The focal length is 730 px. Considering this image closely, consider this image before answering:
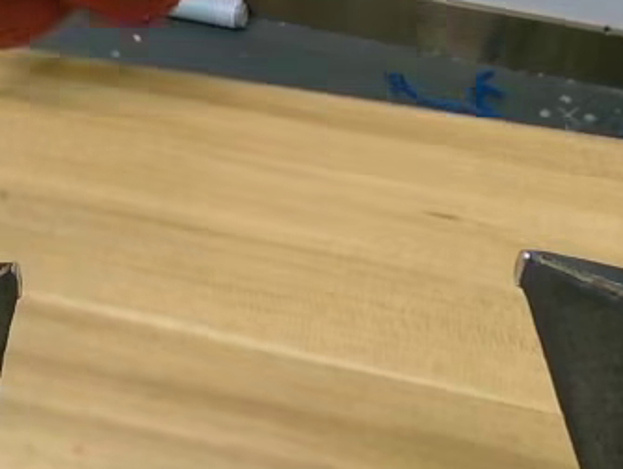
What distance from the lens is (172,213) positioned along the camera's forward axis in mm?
231

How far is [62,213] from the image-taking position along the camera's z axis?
23.0 cm

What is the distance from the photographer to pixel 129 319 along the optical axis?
0.689ft

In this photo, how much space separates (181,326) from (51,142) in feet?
0.287

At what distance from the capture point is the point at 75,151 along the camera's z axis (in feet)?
0.798

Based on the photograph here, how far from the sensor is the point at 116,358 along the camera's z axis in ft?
0.667

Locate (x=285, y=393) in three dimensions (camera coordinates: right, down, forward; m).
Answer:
(-0.007, 0.043, 0.199)

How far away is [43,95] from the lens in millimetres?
257

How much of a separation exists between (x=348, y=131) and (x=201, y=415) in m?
0.108

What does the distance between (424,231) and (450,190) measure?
0.018 m

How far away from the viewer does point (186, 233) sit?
8.93 inches

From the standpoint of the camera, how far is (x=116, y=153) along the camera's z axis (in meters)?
0.243

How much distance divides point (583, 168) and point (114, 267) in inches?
5.85

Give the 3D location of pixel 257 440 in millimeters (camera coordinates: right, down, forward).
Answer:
(-14, 53, 192)

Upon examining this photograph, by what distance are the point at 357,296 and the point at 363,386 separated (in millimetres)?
27

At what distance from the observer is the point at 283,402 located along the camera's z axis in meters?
0.198

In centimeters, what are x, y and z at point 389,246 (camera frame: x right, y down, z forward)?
(2.3, 0.3, 22.5)

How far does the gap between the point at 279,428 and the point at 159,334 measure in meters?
0.044
